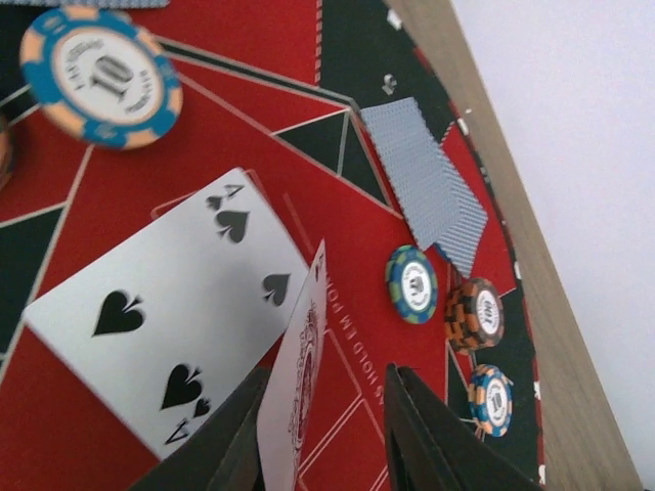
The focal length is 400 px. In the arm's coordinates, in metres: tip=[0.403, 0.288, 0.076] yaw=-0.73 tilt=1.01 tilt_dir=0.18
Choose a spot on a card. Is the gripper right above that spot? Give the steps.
Card: at (165, 322)
Spot straight below the gripper: (219, 382)
Offset right in the picture ~ -0.020 m
Offset up in the picture ~ 0.017 m
Picture right, in the arm's axes = (cos(yaw), sin(yaw)) = (cos(-0.73), sin(-0.73)) = (0.745, -0.667)
Picture up, in the arm's axes = (-sin(yaw), cos(yaw)) = (0.667, 0.745)
Move = offset right * picture right + offset up * picture up = -0.020 * (0.745, -0.667) + 0.017 * (0.667, 0.745) = (-0.004, 0.026) m
New position = tip + move = (0.403, 0.288) + (-0.004, 0.026) = (0.399, 0.314) m
Length of the move = sqrt((-0.004)**2 + 0.026**2) = 0.026 m
Lined up (within 0.02 m)? 0.026 >= 0.02, so no
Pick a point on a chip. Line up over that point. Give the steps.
Chip: at (100, 77)
Spot straight below the gripper: (219, 382)
Offset right in the picture ~ -0.053 m
Offset up in the picture ~ 0.080 m
Picture right, in the arm's axes = (cos(yaw), sin(yaw)) = (cos(-0.73), sin(-0.73)) = (0.745, -0.667)
Picture up, in the arm's axes = (-sin(yaw), cos(yaw)) = (0.667, 0.745)
Move = offset right * picture right + offset up * picture up = -0.053 * (0.745, -0.667) + 0.080 * (0.667, 0.745) = (0.014, 0.095) m
New position = tip + move = (0.403, 0.288) + (0.014, 0.095) = (0.417, 0.383) m
Length of the move = sqrt(0.014**2 + 0.095**2) = 0.096 m
Lined up before moving (within 0.02 m)? 0.096 >= 0.02, so no
